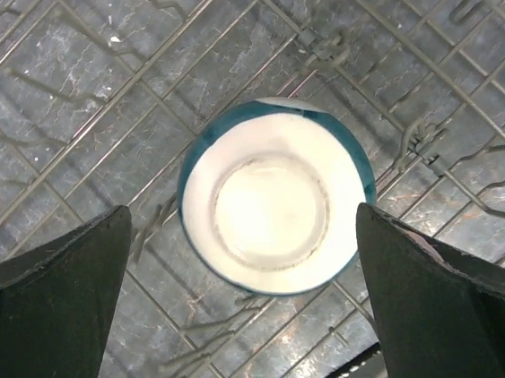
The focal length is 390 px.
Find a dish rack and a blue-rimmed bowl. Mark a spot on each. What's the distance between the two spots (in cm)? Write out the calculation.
Dish rack: pixel (57, 59), depth ≈ 33.5 cm
Blue-rimmed bowl: pixel (276, 181), depth ≈ 18.1 cm
Gap in the image plane ≈ 20.4 cm
Depth gap = 33.5 - 18.1 = 15.4 cm
Distance = √(gap in the image plane² + depth gap²) = √(20.4² + 15.4²) = 25.6 cm
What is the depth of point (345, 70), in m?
0.311
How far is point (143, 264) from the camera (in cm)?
32.7
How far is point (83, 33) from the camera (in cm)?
33.3
